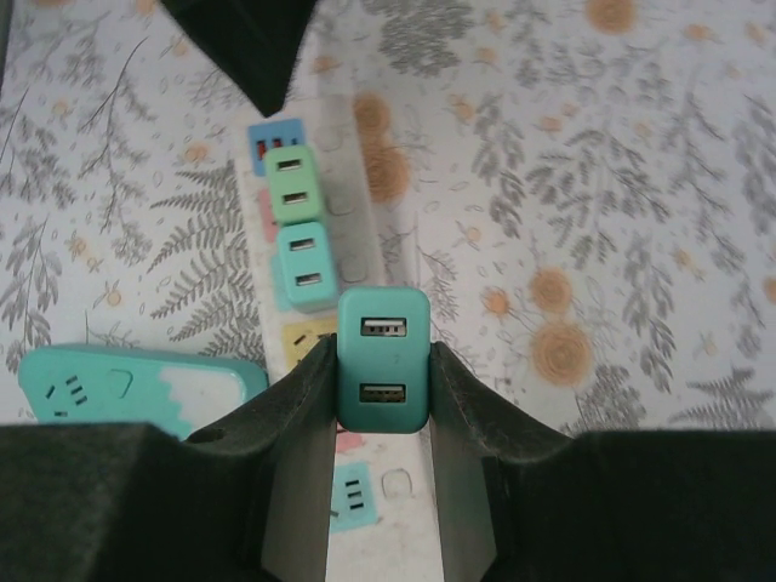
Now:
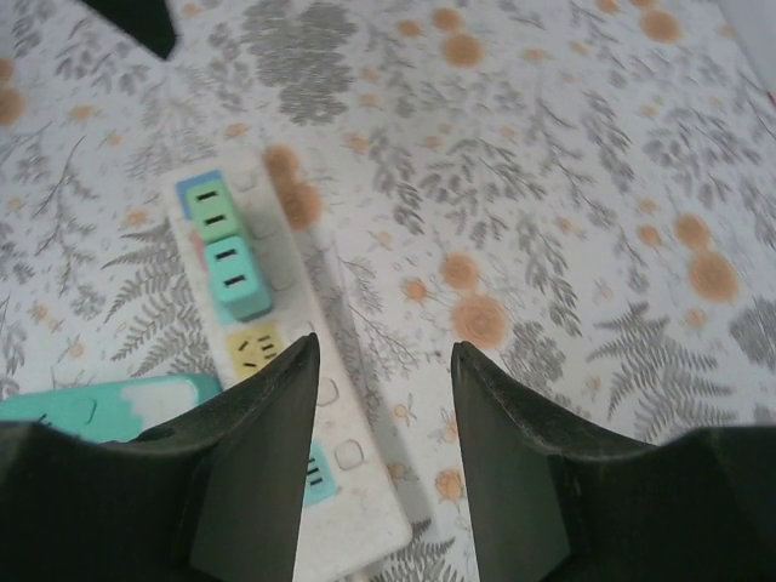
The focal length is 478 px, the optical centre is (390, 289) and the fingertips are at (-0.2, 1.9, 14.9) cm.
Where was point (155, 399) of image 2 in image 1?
[197, 388]
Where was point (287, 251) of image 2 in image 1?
[366, 237]
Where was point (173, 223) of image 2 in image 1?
[240, 176]
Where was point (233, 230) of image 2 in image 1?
[314, 215]
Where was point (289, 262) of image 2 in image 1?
[365, 249]
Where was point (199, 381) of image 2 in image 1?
[246, 376]
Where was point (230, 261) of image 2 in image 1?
[307, 255]
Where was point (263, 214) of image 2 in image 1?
[345, 185]
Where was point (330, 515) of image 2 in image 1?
[365, 545]
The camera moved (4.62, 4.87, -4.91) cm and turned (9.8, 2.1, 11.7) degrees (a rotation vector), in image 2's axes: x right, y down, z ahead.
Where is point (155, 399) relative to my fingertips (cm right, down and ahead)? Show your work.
Match in image 1: (197, 388)
Lens distortion: small
Without the rotation = (197, 388) rotated by (-9.8, -2.1, -11.7) degrees = (199, 522)
Disparity in y = 522 - 399 = 123 px
Pixels from centre = 522 - 289 = 233 px
Depth = (focal length * move down - pixels from centre * move ahead) / disparity = (478 * 4.87 - 233 * (-4.91)) / 123 = (2327.86 - (-1144.03)) / 123 = 3471.89 / 123 = 28.2 cm
Right of the camera ≈ -14.0 cm
Down from the camera ≈ 6.6 cm
Offset = (right, down, depth) - fingertips = (-14.0, 6.6, 28.2) - (-0.2, 1.9, 14.9) = (-13.8, 4.7, 13.3) cm
Between the fingers? no
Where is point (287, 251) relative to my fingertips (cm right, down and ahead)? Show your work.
Match in image 1: (366, 237)
Lens distortion: small
Without the rotation = (366, 237) rotated by (-9.8, -2.1, -11.7) degrees = (347, 326)
Disparity in y = 326 - 251 = 75 px
Pixels from centre = 326 - 289 = 37 px
Depth = (focal length * move down - pixels from centre * move ahead) / disparity = (478 * 4.87 - 37 * (-4.91)) / 75 = (2327.86 - (-181.67)) / 75 = 2509.53 / 75 = 33.5 cm
Right of the camera = (x - centre x) * depth / focal length = (287 - 390) * 33.5 / 478 = -7.2 cm
Down from the camera = (y - centre y) * depth / focal length = (251 - 289) * 33.5 / 478 = -2.7 cm
Offset = (right, down, depth) - fingertips = (-7.2, -2.7, 33.5) - (-0.2, 1.9, 14.9) = (-7.0, -4.6, 18.6) cm
Between the fingers? no
